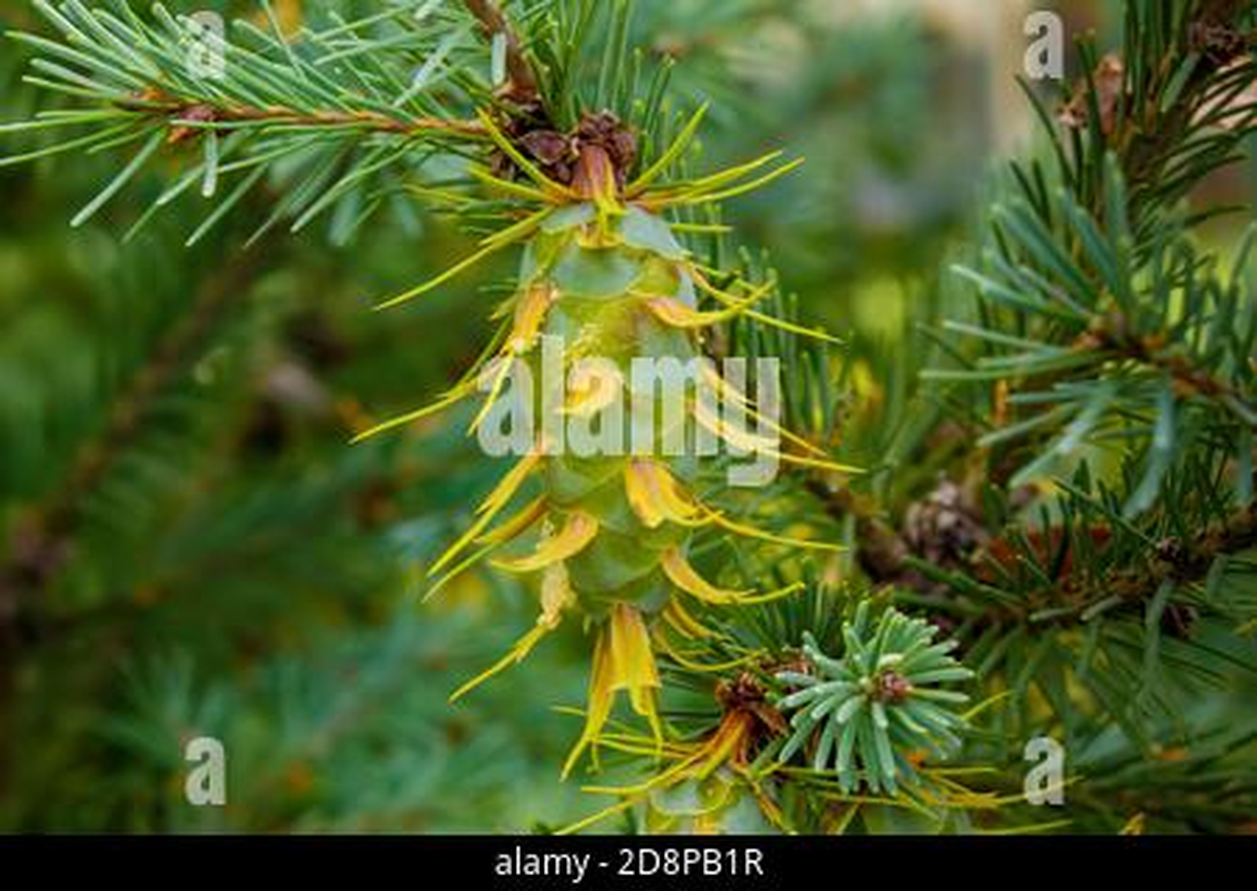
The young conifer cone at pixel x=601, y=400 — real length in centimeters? 7.3
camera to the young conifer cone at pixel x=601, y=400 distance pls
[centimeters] 27.5
